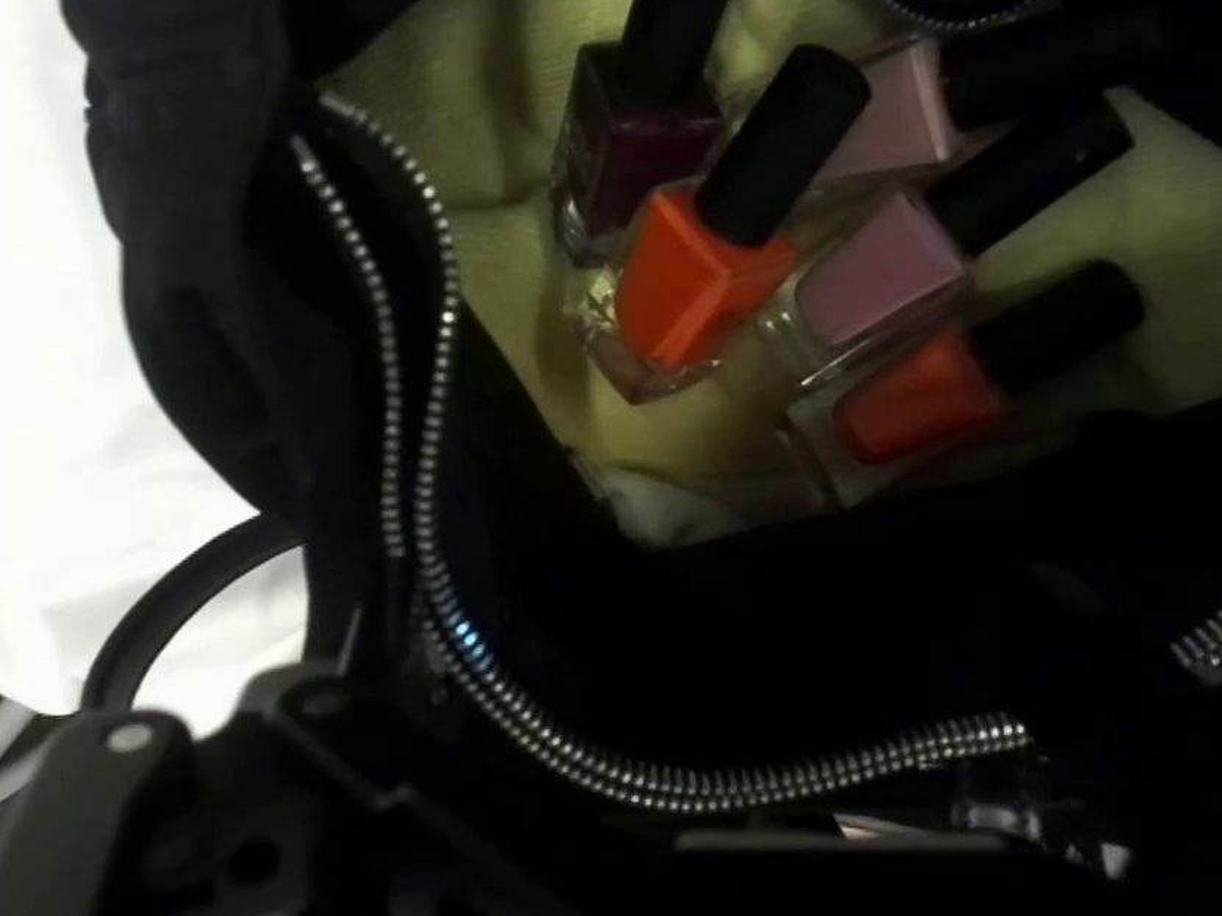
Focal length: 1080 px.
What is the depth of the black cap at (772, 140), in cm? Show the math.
True size: about 1.7 cm
Edge pixels: (744, 121), (816, 171)
Size in the image = sqrt((816 - 744)^2 + (171 - 121)^2) = 88 px
Distance from the camera = focal length * true size / size in the image = 1080 * 1.7 / 88 = 20.9 cm
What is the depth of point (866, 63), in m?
0.221
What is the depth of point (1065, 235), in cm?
24.0
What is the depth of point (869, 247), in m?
0.230
